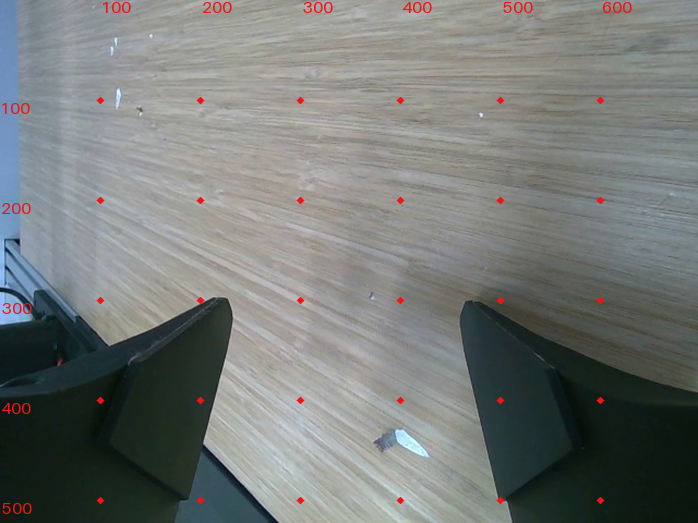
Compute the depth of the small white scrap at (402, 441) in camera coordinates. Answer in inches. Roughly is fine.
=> 7 inches from the camera.
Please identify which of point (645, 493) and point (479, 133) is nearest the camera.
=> Point (645, 493) is nearer.
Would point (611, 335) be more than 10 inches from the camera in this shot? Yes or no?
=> no
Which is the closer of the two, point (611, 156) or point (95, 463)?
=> It looks like point (95, 463) is nearer.
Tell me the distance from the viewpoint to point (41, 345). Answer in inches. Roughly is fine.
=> Somewhere near 17 inches.
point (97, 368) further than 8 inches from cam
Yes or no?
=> no
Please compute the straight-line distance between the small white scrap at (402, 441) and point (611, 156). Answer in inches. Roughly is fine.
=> My estimate is 5 inches.
